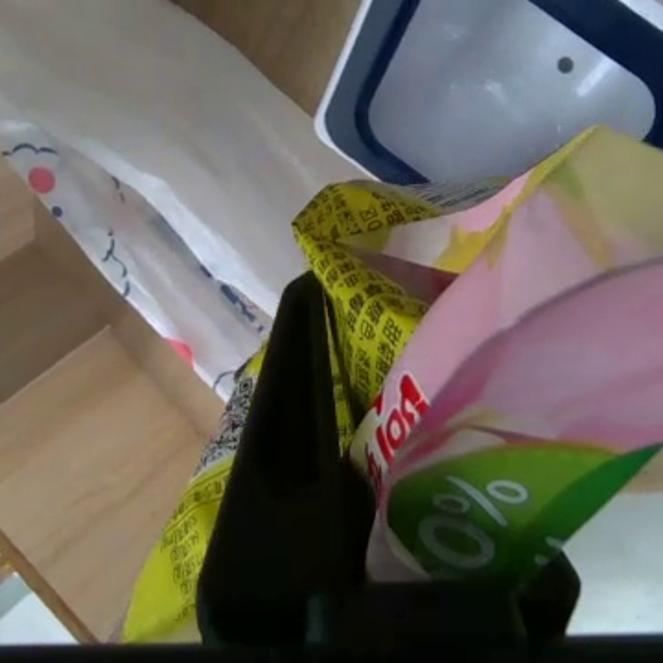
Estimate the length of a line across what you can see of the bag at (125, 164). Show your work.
Actual size ≈ 13.3 cm
Edge pixels: (63, 223), (240, 57)
Apparent size = √((240 - 63)² + (223 - 57)²) = 243 px
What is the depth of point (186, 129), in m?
0.274
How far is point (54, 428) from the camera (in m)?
0.707
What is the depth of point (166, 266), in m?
0.359
